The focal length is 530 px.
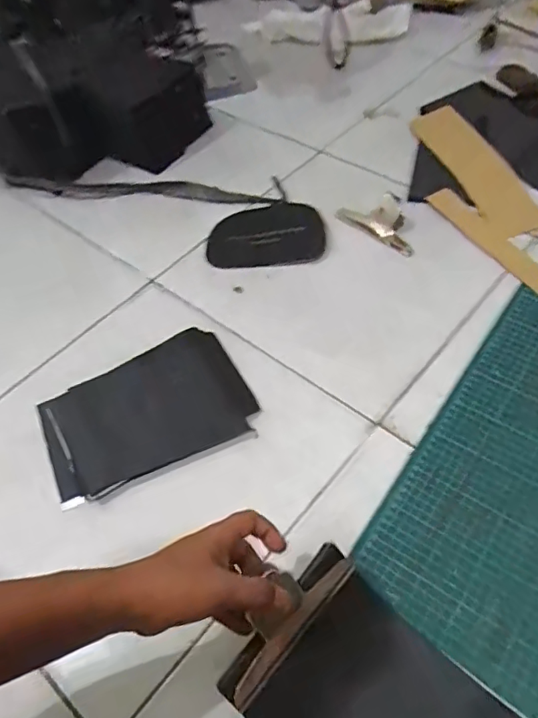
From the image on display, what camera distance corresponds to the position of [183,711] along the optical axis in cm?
45.9

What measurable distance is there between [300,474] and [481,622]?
224 millimetres

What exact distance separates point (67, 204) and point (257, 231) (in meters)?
0.380

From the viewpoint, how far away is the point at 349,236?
0.784m

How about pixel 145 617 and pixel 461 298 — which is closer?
pixel 145 617

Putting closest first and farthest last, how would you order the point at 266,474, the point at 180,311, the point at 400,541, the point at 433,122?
the point at 400,541
the point at 266,474
the point at 180,311
the point at 433,122

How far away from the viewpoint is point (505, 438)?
0.578 metres

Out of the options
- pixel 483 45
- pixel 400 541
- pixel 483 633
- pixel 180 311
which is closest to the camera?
pixel 483 633

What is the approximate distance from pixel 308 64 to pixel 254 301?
0.738 meters

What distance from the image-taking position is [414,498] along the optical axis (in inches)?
21.39

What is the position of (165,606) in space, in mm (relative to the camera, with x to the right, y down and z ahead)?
(-73, 175, 374)

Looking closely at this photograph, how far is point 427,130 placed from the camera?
0.906m

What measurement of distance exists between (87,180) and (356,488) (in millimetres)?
710

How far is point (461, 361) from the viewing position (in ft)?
2.101

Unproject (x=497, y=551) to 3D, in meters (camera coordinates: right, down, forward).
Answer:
(0.225, 0.190, 0.503)

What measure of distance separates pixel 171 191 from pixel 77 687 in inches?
28.13

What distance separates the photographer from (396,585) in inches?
19.54

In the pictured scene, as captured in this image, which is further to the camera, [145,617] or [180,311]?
[180,311]

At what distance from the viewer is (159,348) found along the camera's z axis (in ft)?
2.271

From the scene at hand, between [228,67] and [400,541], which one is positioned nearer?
[400,541]

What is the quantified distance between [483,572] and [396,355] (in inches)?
10.61

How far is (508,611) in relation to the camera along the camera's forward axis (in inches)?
18.48

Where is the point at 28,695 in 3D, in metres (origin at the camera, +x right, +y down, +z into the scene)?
(-0.212, 0.298, 0.472)
